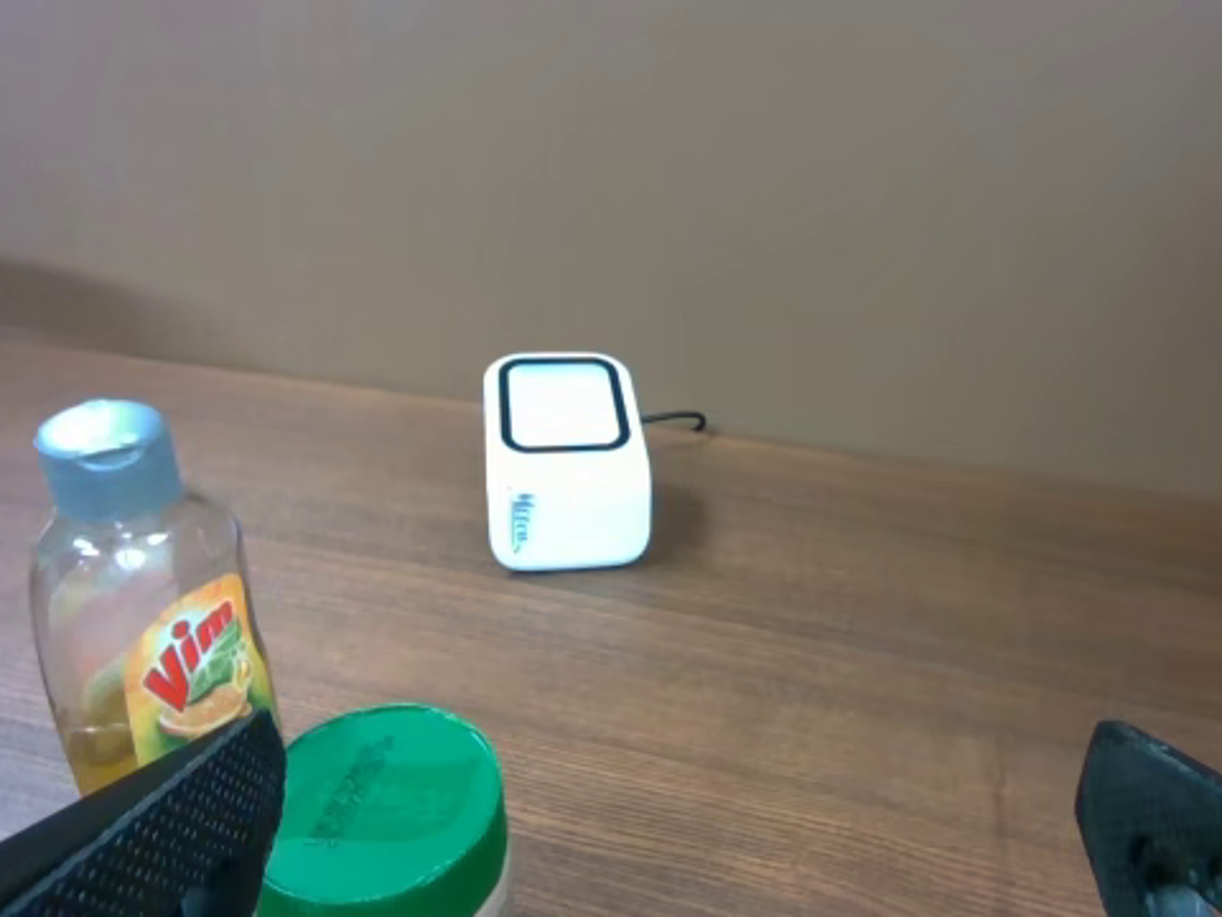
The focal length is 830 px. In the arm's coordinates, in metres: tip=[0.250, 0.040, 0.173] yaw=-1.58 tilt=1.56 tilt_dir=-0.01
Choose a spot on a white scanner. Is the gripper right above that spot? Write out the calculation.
White scanner: at (568, 459)
Going straight down, the gripper lands: below the picture
Error right in the picture ≈ -0.055 m
Error up in the picture ≈ 0.335 m
Picture right, in the arm's axes = (cos(yaw), sin(yaw)) = (cos(-1.58), sin(-1.58)) = (-0.009, -1.000)
Picture up, in the arm's axes = (-sin(yaw), cos(yaw)) = (1.000, -0.009)
Move = error right × picture right + error up × picture up = -0.055 × (-0.009, -1.000) + 0.335 × (1.000, -0.009) = (0.335, 0.052) m
Goal = tip + move = (0.250, 0.040) + (0.335, 0.052) = (0.585, 0.092) m
Distance to move = √(0.335² + 0.052²) = 0.339 m
Lined up (within 0.02 m)? 0.339 ≥ 0.02, so no
